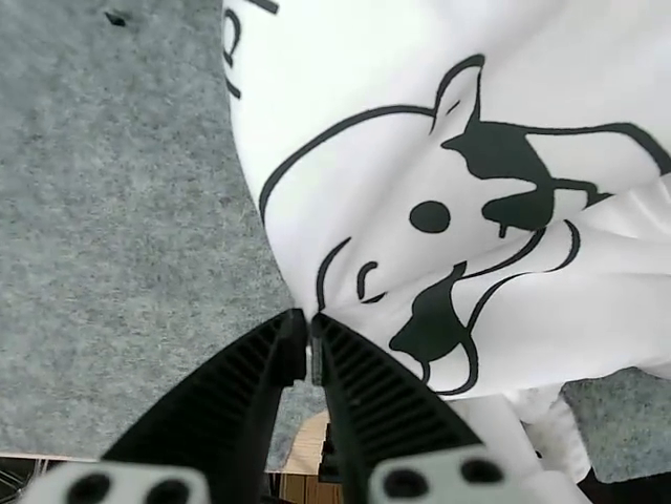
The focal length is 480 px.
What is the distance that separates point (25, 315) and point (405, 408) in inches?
7.30

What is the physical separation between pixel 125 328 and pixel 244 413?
0.140 meters

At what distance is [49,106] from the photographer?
16.9cm

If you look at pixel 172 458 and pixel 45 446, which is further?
pixel 45 446

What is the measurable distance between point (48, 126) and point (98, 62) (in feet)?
0.101

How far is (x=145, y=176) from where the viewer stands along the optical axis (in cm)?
18.2

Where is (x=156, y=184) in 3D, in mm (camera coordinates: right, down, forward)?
(-64, -24, 183)

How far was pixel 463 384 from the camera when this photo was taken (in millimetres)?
185

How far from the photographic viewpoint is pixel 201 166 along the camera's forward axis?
18.1 centimetres

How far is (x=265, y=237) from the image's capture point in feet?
0.640

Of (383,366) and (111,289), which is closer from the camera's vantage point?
(383,366)

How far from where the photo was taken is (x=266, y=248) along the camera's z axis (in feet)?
0.646

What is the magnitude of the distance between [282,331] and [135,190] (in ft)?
0.322

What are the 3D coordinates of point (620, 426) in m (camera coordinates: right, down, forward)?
(0.138, 0.084, 0.222)

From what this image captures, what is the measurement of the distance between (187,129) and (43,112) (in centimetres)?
5.0

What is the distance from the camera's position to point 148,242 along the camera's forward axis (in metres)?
0.194

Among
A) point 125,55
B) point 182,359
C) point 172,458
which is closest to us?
point 172,458

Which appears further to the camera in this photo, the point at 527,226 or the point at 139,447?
the point at 527,226

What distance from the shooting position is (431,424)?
0.088 metres

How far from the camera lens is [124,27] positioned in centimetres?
15.9

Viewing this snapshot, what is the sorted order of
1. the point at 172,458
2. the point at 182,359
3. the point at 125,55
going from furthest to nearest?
1. the point at 182,359
2. the point at 125,55
3. the point at 172,458

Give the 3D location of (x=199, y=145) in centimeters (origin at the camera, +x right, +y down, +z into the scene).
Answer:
(-4.6, -3.7, 17.7)

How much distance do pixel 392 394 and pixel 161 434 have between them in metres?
0.044
